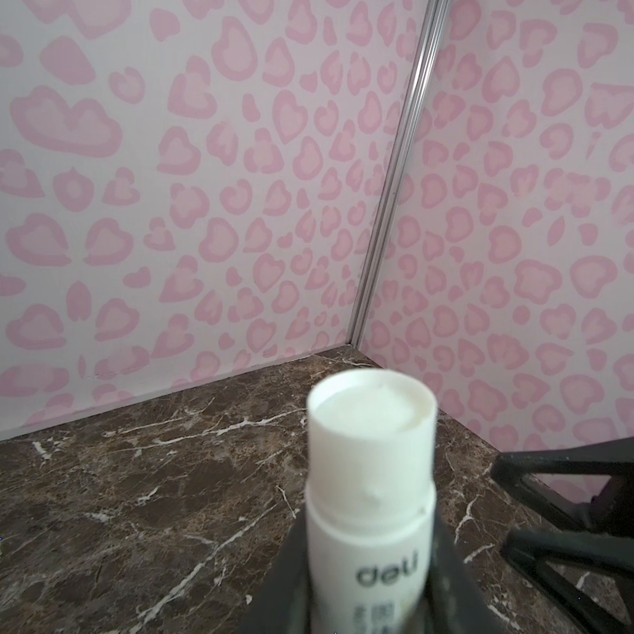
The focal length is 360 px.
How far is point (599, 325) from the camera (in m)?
0.636
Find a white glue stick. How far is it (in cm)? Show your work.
Location: (371, 410)
Edges: (305, 501), (434, 502)
Size in the image = √((434 - 305)² + (502 - 501)²) = 129 px
True size ≈ 2.4 cm
Distance from the camera = focal length × true size / size in the image = 360 × 2.4 / 129 = 6.7 cm
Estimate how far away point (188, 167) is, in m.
0.533
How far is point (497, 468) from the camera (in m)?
0.180
